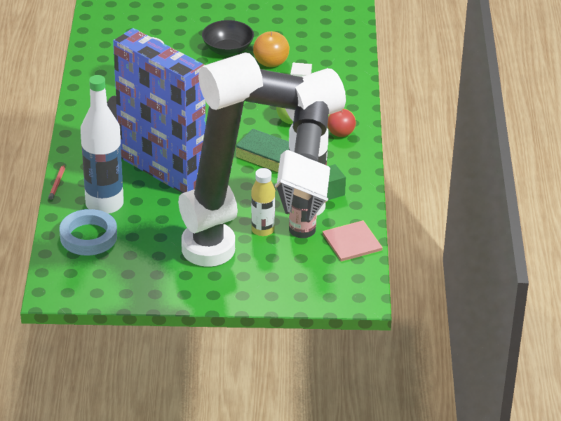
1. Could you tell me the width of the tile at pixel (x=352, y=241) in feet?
0.3 ft
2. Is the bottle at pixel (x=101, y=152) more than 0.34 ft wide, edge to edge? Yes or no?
no
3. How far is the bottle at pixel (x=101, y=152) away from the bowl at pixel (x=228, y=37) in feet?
2.2 ft
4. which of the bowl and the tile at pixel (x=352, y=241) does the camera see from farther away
the bowl
